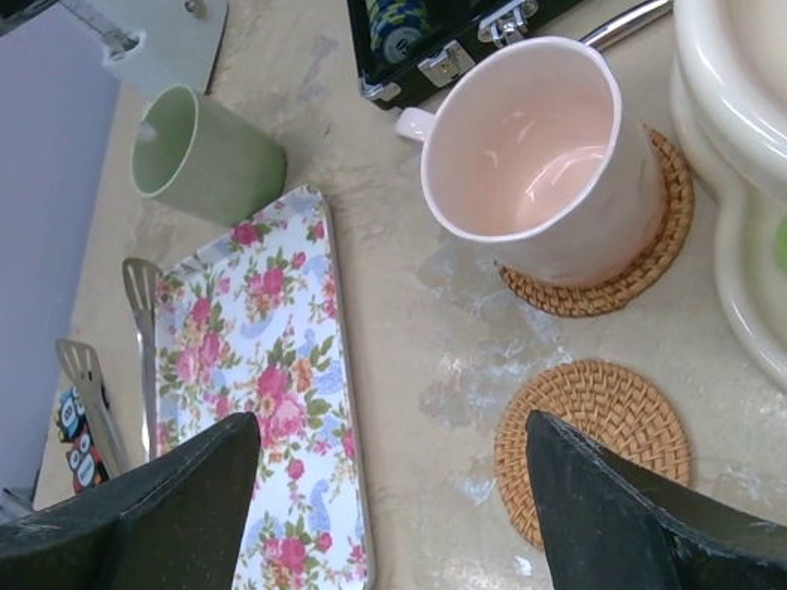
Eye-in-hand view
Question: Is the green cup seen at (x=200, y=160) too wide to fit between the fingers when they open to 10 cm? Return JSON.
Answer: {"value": false}

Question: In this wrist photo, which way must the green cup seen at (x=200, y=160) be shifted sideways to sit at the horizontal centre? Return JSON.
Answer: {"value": "right"}

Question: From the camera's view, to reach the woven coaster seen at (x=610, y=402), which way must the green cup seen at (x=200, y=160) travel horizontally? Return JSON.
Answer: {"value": "right"}

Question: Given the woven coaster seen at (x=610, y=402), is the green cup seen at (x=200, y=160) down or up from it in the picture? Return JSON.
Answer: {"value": "up"}

